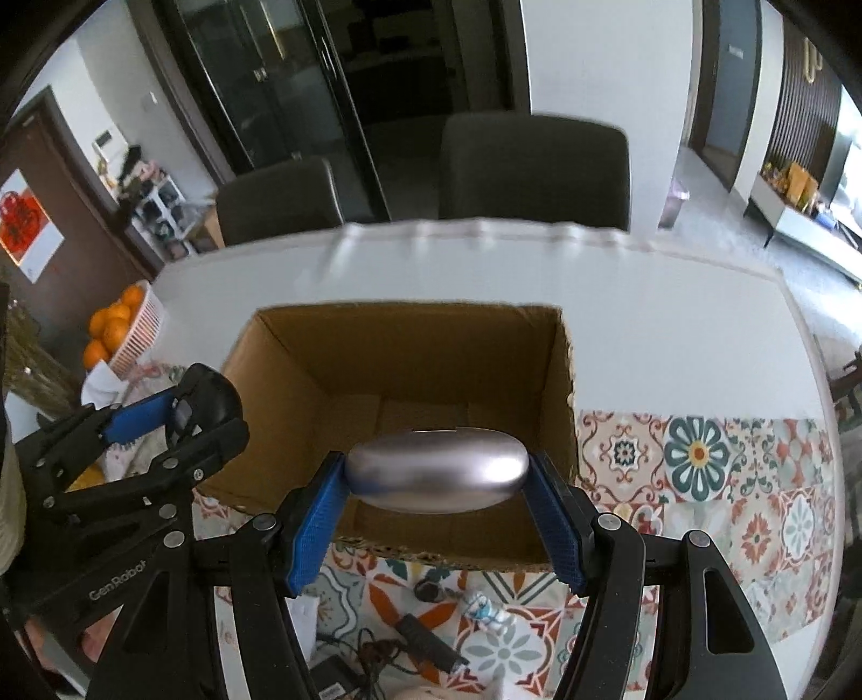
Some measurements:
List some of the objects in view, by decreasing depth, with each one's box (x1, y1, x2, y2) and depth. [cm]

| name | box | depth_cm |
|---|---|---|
| trash bin | [659, 178, 690, 229] | 118.0 |
| black chair | [216, 157, 344, 246] | 55.2 |
| black chair | [440, 113, 630, 231] | 51.2 |
| cardboard box | [201, 303, 576, 570] | 33.0 |

